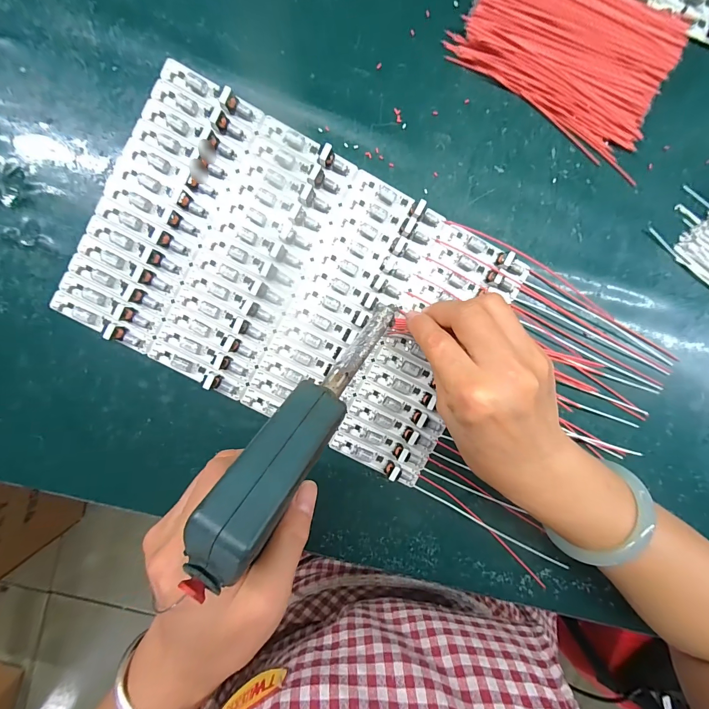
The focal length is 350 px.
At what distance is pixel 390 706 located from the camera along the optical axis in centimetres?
17.5

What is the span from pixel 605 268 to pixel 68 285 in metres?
0.402

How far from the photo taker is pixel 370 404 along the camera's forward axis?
10.64 inches

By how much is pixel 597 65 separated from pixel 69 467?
481mm

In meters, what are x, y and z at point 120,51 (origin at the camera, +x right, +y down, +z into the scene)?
(-0.160, -0.207, 0.240)

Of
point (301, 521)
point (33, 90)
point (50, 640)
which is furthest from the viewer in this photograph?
point (50, 640)

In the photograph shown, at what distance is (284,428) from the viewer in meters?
0.155

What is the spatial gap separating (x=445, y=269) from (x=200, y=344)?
0.191m

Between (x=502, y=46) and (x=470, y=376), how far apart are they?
9.27 inches

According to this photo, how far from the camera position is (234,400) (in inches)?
10.48

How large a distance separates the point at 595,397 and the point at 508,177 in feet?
0.606

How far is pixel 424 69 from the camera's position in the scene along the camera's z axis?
25.0 centimetres

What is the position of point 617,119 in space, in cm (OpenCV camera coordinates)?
(19.4, -17.3, 25.9)

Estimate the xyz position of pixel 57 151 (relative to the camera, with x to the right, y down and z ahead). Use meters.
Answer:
(-0.204, -0.139, 0.241)

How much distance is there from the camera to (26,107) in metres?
0.240

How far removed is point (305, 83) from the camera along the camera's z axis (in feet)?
0.814

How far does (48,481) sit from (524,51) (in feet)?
1.517

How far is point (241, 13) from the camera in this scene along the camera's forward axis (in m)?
0.242

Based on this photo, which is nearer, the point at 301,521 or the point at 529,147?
the point at 301,521

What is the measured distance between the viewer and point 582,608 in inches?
11.56

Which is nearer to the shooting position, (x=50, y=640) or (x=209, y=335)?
(x=209, y=335)

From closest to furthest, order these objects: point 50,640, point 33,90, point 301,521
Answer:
point 301,521, point 33,90, point 50,640

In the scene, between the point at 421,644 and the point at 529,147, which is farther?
the point at 529,147
